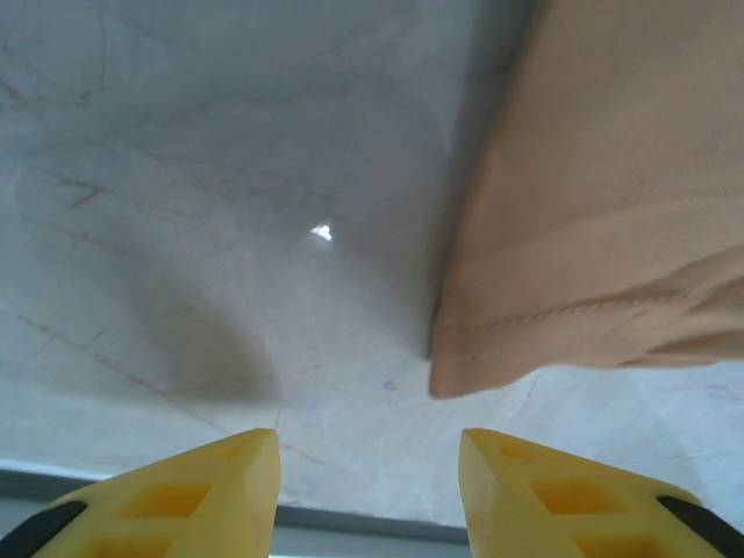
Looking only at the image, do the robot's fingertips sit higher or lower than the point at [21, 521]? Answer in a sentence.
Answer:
The robot's fingertips are higher in the image.
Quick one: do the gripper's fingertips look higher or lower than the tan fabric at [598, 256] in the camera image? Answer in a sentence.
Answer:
In the camera image, the gripper's fingertips appear lower than the tan fabric at [598, 256].
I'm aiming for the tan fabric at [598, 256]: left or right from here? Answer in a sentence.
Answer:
The tan fabric at [598, 256] is positioned to the gripper's right.
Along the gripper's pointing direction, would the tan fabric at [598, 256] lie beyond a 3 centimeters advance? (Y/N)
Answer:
N.
